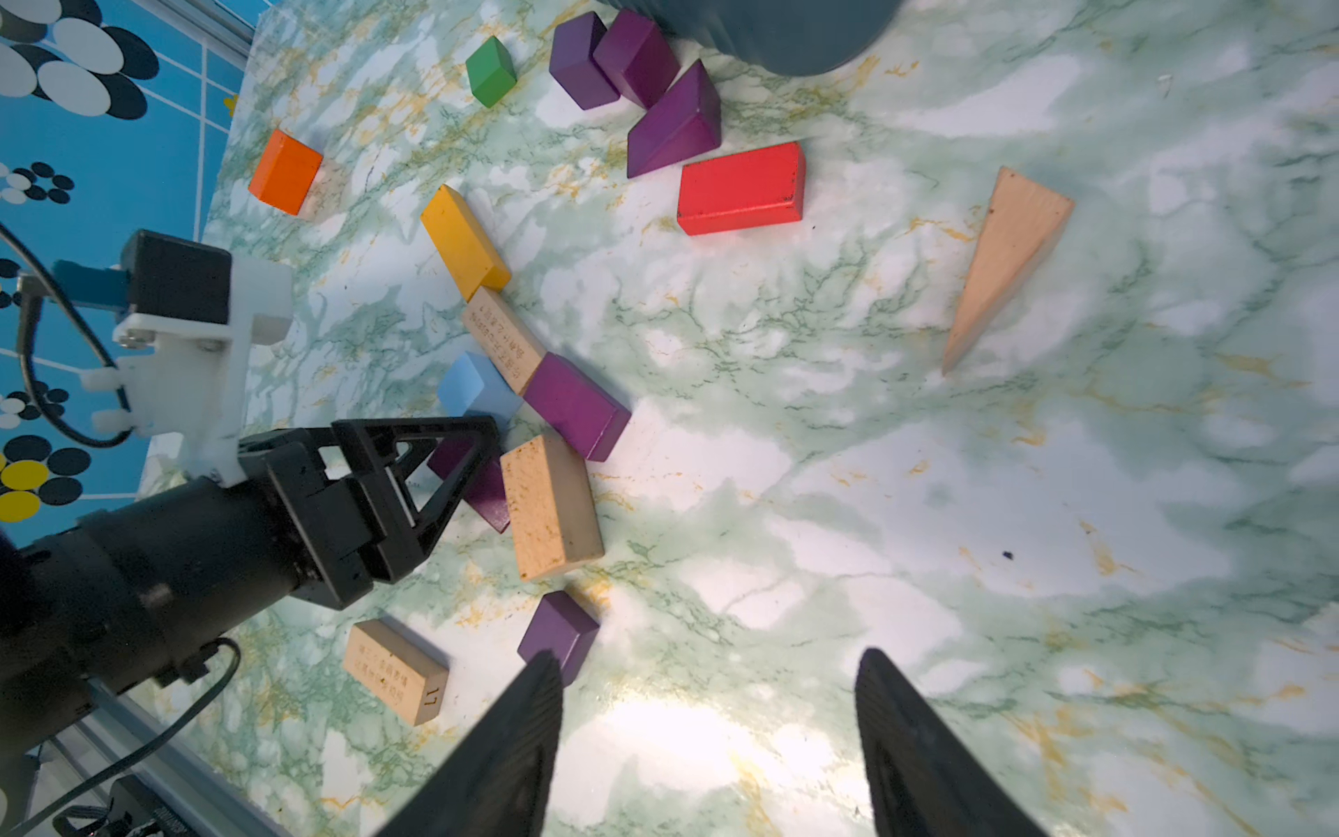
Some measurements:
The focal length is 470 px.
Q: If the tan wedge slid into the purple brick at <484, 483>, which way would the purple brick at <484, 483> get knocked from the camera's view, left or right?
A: Left
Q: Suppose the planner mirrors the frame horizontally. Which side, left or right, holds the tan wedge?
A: Left
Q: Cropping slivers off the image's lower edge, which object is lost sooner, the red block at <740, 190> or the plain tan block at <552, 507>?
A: The plain tan block
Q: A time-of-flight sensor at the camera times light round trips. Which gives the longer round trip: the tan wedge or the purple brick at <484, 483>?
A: The purple brick
